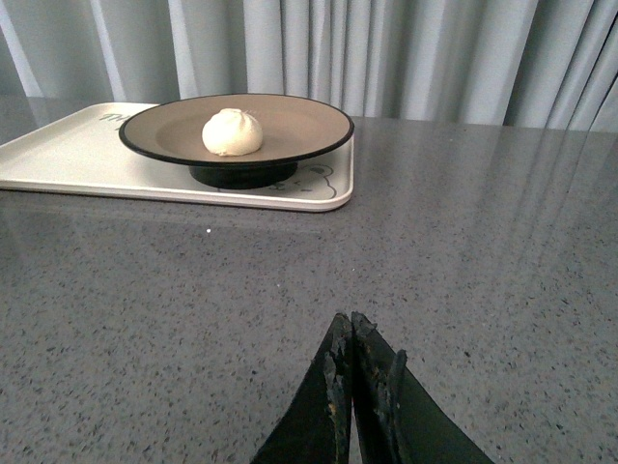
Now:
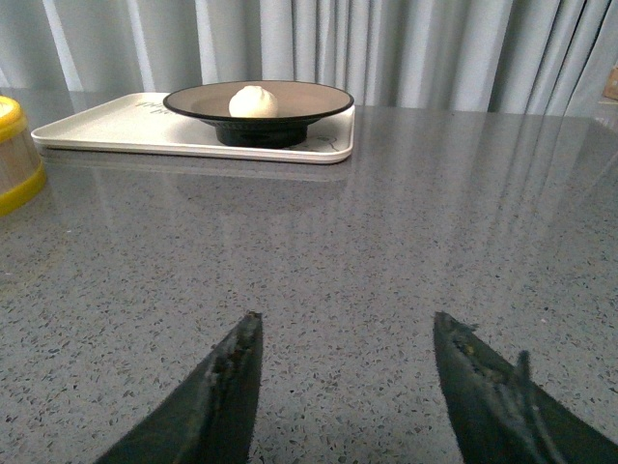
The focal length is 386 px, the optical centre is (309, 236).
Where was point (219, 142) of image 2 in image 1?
[191, 180]
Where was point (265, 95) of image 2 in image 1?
[245, 121]
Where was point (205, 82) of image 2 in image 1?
[181, 90]
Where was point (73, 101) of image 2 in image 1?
[33, 109]
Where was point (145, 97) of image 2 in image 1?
[112, 107]
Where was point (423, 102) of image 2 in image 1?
[431, 113]
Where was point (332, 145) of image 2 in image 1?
[328, 180]
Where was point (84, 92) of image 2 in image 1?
[44, 98]
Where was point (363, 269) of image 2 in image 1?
hidden
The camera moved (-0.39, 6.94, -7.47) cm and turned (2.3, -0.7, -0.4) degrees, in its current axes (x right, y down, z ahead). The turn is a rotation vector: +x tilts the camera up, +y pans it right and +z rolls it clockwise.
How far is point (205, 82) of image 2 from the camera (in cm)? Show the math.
Same point in image 1: (181, 90)
Lens distortion: small
Corrected for the turn = (181, 90) rotated by (-2.3, 0.7, 0.4) degrees = (189, 107)
Parallax in y = 107 − 82 = 25 px
Pixels from centre = 107 − 236 = -129 px
Depth = (focal length × move down − pixels from centre × move ahead) ÷ parallax = (386 × 6.94 − (-129) × (-7.47)) ÷ 25 = (2678.84 − 963.63) ÷ 25 = 1715.21 ÷ 25 = 68.6 cm
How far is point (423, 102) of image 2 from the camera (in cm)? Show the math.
Same point in image 1: (431, 113)
Lens distortion: small
Corrected for the turn = (431, 113) rotated by (-2.3, 0.7, 0.4) degrees = (436, 130)
Parallax in y = 130 − 102 = 28 px
Pixels from centre = 130 − 236 = -106 px
Depth = (focal length × move down − pixels from centre × move ahead) ÷ parallax = (386 × 6.94 − (-106) × (-7.47)) ÷ 28 = (2678.84 − 791.82) ÷ 28 = 1887.02 ÷ 28 = 67.4 cm
